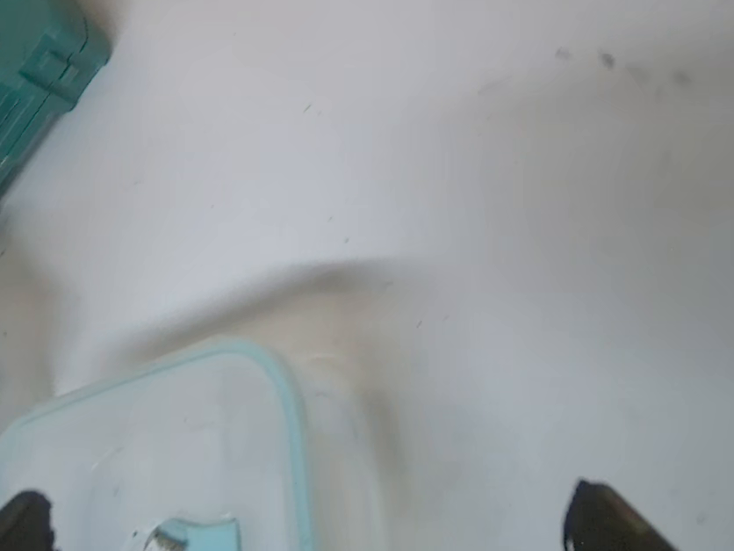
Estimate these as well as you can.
Q: Tell me the distance from the viewpoint to the wider lunch box at x=194, y=550. Give it in centimeters. Just the number.
A: 27.7
Q: I want to know how far point x=723, y=341 is from the camera. Give it in centimeters. Just the number.
A: 22.4
Q: Give me the direct distance from point x=321, y=303 to the wider lunch box at x=194, y=550. Give it in centimeters. Just the number.
A: 11.9
Q: Next, the distance between point x=76, y=183 and point x=119, y=195. Give it in centimeters. Just the number.
A: 5.9
Q: I want to know how far point x=221, y=123 is from point x=633, y=266. Give it in centimeters. Just the number.
A: 25.4
Q: camera to point x=633, y=266 distance pls
Give it in centimeters. Just the number.
A: 24.2
